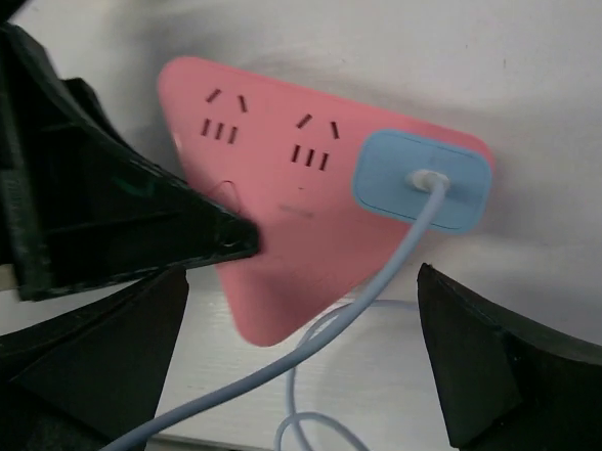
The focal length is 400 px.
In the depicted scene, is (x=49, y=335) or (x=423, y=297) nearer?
(x=49, y=335)

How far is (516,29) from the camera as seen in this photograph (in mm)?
186

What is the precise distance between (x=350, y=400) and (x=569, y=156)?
16.7 centimetres

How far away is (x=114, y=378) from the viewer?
0.099 meters

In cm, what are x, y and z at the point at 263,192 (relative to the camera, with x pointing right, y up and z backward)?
(-1.7, 1.5, -18.2)

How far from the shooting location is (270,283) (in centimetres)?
18.2

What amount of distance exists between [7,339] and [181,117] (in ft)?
0.399

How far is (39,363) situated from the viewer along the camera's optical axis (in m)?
0.073

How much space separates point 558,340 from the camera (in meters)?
0.079

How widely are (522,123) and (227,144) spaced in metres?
0.139

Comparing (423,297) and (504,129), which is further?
(504,129)

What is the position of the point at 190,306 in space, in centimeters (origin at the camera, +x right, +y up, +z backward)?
(-6.8, -5.0, -25.2)

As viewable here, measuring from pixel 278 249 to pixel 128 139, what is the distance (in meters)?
0.143

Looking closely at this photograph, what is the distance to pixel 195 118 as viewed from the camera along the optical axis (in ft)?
0.596

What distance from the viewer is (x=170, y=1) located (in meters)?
0.244

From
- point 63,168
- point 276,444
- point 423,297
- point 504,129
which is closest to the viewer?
point 423,297

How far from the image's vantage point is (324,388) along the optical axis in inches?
8.92

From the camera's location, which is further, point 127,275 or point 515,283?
point 515,283

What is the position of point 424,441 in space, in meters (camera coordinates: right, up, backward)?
(0.066, -0.115, -0.210)

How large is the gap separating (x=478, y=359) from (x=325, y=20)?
7.46 inches

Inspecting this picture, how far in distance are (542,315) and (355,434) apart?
0.386 ft

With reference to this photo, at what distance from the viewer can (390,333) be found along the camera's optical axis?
0.213 m

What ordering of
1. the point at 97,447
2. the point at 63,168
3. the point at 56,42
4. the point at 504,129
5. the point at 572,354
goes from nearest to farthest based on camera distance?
the point at 572,354, the point at 97,447, the point at 63,168, the point at 504,129, the point at 56,42
